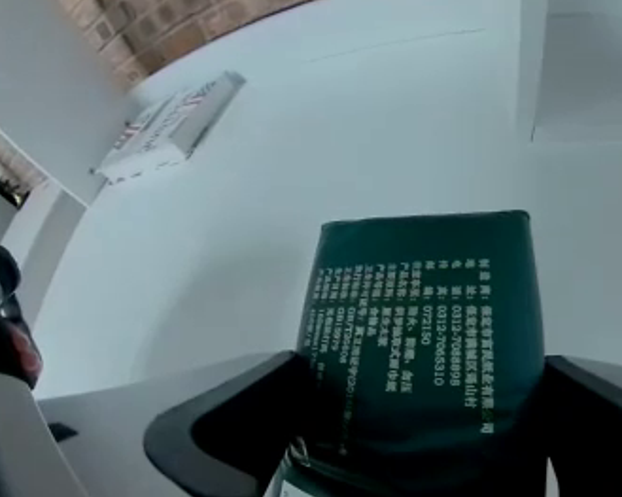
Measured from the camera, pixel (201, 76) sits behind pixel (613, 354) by 38.4 centimetres.
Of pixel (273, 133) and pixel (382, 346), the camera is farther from pixel (273, 133).
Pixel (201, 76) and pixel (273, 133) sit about 27.5 centimetres from each other.
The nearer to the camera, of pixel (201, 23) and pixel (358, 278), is pixel (358, 278).
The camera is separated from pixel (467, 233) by 9.3 centimetres.
